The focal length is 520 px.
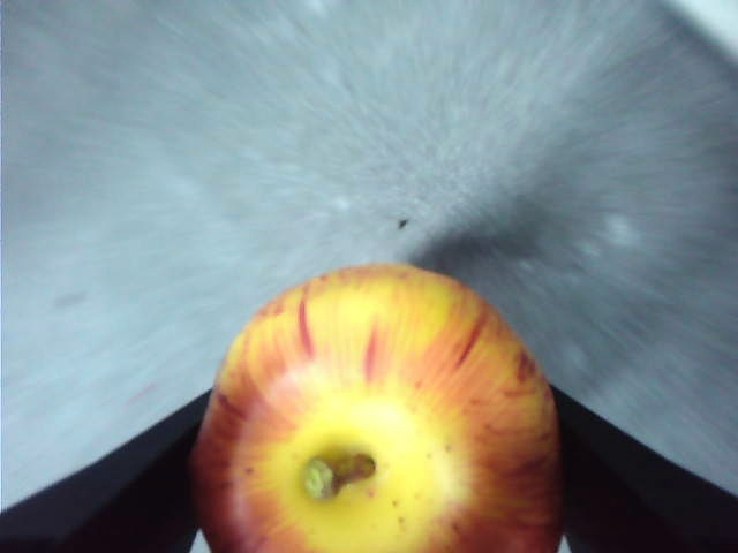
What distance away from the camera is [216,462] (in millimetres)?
82

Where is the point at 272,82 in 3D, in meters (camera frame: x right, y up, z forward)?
(-0.035, 0.063, 0.171)

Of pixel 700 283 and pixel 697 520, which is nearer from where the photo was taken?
pixel 697 520

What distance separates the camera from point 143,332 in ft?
0.592

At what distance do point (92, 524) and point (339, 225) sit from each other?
0.114 metres

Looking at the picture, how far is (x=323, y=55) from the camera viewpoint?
16.8cm

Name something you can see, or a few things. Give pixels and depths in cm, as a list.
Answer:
- apple (375, 421): 7.8 cm

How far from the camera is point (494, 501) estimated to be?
7.5 centimetres

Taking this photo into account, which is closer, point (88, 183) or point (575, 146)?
point (575, 146)

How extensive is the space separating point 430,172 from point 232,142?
67mm

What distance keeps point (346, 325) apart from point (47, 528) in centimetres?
4.8

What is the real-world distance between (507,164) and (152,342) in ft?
0.437

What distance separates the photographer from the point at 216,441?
8.4cm

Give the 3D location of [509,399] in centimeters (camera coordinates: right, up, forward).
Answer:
(2.0, -1.9, 7.8)

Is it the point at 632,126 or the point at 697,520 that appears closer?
the point at 697,520

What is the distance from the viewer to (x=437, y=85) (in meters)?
0.165

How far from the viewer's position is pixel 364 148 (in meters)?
0.168

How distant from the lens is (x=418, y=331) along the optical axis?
0.079 meters
